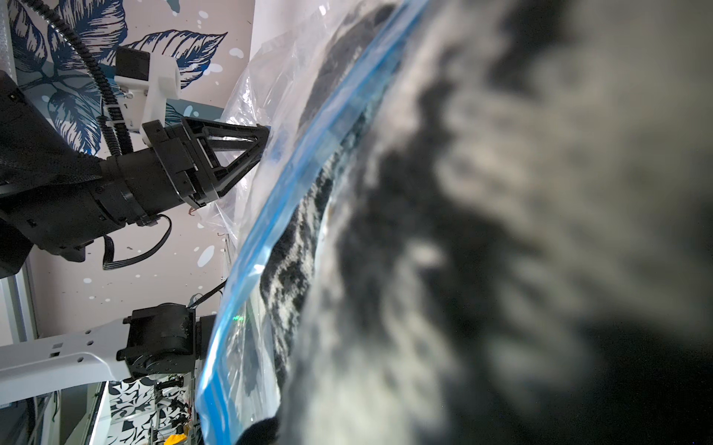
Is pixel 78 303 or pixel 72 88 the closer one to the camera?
pixel 72 88

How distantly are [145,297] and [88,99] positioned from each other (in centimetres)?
42.7

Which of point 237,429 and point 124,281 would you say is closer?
point 237,429

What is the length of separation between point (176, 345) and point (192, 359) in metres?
0.031

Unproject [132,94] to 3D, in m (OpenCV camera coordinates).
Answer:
(-0.181, -0.095, 0.202)

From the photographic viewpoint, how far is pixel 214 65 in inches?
20.37

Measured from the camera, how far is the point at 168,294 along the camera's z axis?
2.133 ft

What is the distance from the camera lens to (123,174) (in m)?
0.186

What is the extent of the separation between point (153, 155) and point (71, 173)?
4.8cm

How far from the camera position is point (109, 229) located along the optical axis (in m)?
0.192

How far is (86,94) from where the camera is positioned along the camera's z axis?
0.444 meters

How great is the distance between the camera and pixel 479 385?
46 mm

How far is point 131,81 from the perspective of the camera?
0.200 metres

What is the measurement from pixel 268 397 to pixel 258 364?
20mm

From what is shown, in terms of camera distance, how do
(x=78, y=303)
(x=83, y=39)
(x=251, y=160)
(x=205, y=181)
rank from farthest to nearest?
(x=78, y=303), (x=83, y=39), (x=251, y=160), (x=205, y=181)

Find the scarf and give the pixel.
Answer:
(501,231)

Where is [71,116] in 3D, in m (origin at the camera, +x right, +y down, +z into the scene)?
(-0.508, -0.174, 0.445)

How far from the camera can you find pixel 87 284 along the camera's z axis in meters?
0.558
